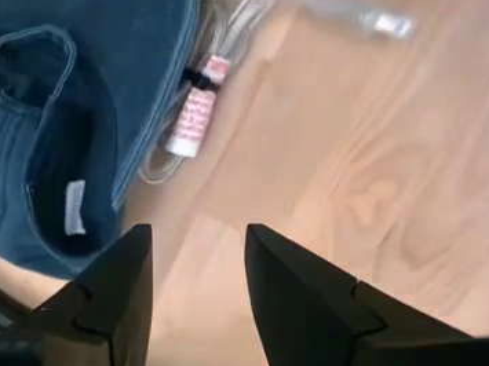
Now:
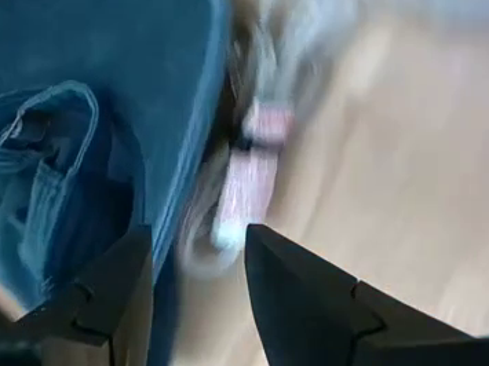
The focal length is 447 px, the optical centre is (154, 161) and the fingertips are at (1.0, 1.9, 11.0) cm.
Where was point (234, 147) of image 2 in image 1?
[194, 86]
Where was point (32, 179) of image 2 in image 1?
out of view
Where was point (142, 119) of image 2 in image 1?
[110, 63]
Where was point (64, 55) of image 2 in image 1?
[36, 2]
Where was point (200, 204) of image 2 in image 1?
[161, 127]
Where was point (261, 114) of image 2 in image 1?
[213, 64]
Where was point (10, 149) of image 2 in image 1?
out of view
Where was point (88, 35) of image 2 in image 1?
out of view
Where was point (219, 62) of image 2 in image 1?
[193, 25]
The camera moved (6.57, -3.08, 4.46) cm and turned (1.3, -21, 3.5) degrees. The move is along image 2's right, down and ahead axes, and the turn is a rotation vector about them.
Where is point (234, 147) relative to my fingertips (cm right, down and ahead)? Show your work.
In image 1: (194, 86)
Lens distortion: small
With the camera's turn undone = (194, 86) rotated by (-1.3, 21, -3.5) degrees = (367, 81)
Disparity in x = 367 − 234 = 133 px
Pixels from centre = 367 − 154 = 213 px
Depth = (focal length × move right − pixels from centre × move ahead) ÷ disparity = (447 × 6.57 − 213 × 4.46) ÷ 133 = (2936.79 − 949.98) ÷ 133 = 1986.81 ÷ 133 = 14.9 cm
Right of the camera = (x − centre x) × depth ÷ focal length = (234 − 154) × 14.9 ÷ 447 = 2.7 cm
Down from the camera = (y − centre y) × depth ÷ focal length = (147 − 161) × 14.9 ÷ 447 = -0.5 cm
Offset = (right, down, depth) − fingertips = (2.7, -0.5, 14.9) − (1.0, 1.9, 11.0) = (1.7, -2.4, 3.9) cm
Between the fingers? no
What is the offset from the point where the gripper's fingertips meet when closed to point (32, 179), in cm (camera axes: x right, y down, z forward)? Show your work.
In image 1: out of view, so can't triangulate
Depth by eye ≈ 23.2 cm
Right of the camera = (x − centre x) × depth ÷ focal length = (32 − 154) × 23.2 ÷ 447 = -6.3 cm
Down from the camera = (y − centre y) × depth ÷ focal length = (179 − 161) × 23.2 ÷ 447 = 0.9 cm
Offset = (right, down, depth) − fingertips = (-6.3, 0.9, 23.2) − (1.0, 1.9, 11.0) = (-7.3, -1.0, 12.2) cm
Between the fingers? no
